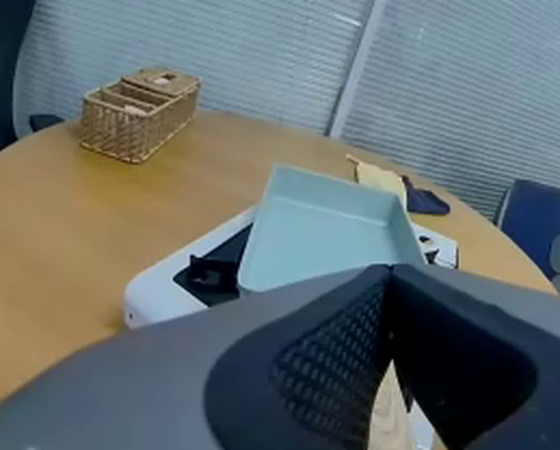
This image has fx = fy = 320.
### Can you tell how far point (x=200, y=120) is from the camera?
31.2 inches

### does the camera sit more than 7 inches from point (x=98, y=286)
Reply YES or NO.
YES

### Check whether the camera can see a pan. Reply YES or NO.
YES

